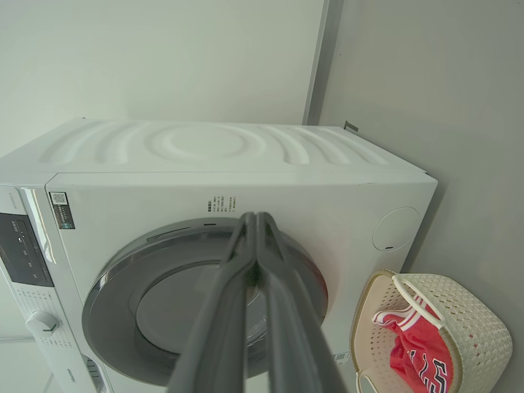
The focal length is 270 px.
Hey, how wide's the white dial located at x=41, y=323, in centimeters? around 5.1 cm
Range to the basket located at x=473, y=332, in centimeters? around 37.6 cm
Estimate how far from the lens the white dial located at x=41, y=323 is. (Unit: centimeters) around 49.4 cm
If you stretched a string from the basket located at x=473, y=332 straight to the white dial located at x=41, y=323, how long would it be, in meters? around 0.717 m
